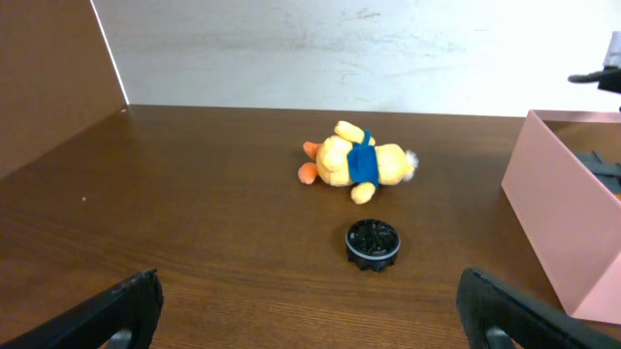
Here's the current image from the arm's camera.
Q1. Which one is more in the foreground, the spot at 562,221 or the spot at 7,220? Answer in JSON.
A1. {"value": "spot at 562,221"}

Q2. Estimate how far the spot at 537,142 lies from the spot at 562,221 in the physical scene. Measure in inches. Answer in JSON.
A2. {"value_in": 3.7}

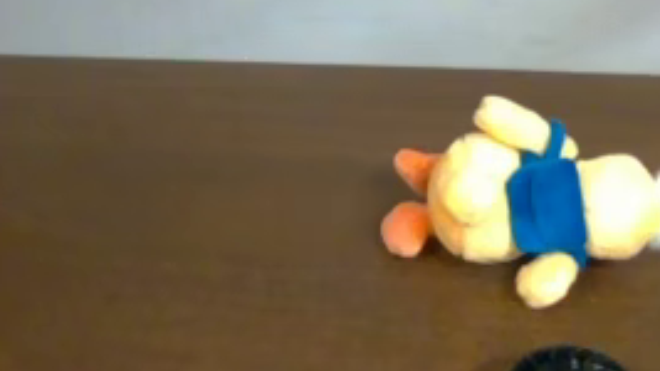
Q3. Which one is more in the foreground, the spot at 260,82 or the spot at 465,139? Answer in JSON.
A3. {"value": "spot at 465,139"}

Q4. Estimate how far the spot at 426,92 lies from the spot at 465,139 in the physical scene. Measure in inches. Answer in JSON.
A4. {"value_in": 7.9}

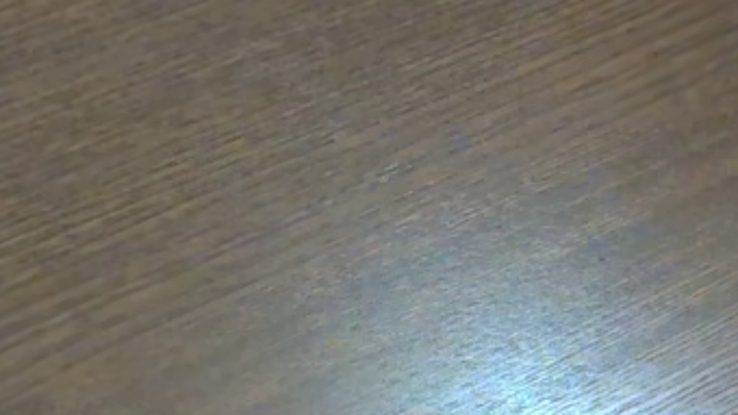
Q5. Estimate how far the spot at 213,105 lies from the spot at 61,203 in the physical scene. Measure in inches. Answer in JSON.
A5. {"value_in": 2.1}

